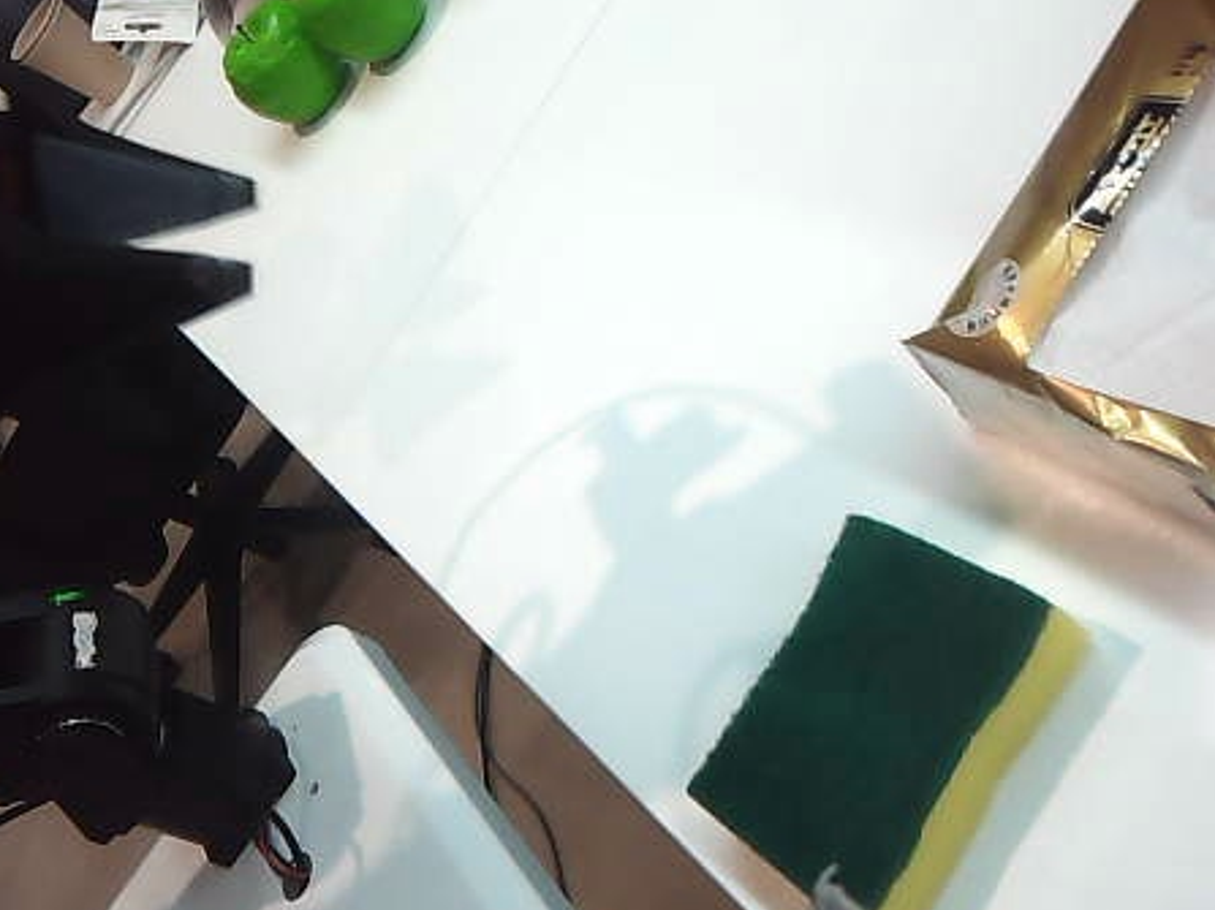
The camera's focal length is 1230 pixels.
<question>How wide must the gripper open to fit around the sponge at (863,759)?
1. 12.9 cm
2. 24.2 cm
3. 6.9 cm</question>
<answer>3.</answer>
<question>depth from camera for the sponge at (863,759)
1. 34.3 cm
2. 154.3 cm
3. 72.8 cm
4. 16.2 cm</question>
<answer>1.</answer>
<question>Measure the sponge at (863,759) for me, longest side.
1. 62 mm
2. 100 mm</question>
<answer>2.</answer>
